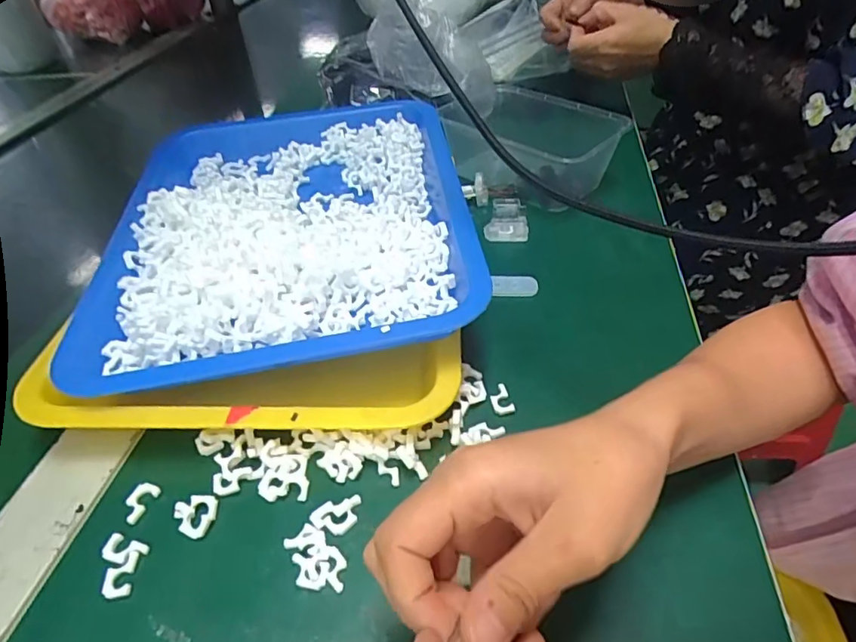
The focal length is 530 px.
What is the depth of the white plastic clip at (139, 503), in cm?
28.8
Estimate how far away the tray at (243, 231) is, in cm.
42.3
